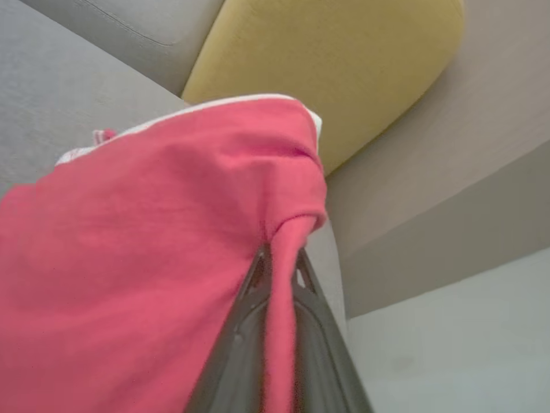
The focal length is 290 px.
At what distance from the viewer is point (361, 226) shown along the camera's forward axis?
473mm

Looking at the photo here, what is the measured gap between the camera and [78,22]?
0.432m

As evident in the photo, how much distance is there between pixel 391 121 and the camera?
1.566 feet

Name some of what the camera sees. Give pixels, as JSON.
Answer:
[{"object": "garment", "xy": [126, 258]}]

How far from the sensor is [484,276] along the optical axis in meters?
0.509

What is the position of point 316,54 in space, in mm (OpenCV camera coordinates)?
(56, -206, 403)

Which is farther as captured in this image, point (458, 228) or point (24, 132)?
point (458, 228)

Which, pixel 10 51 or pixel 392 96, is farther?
pixel 392 96

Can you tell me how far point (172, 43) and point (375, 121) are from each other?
0.379 meters

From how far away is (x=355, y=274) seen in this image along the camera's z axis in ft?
1.634

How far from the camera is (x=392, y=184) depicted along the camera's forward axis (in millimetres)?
460

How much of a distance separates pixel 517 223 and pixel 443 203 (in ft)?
0.415

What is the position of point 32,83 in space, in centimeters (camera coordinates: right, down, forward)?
(-21.3, -10.8, 25.2)

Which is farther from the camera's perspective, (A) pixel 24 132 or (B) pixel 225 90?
(B) pixel 225 90

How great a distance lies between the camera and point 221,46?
43.6cm

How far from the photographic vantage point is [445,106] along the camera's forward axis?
0.451 metres

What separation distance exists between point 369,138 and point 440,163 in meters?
0.128

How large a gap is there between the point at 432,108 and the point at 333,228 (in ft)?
0.836
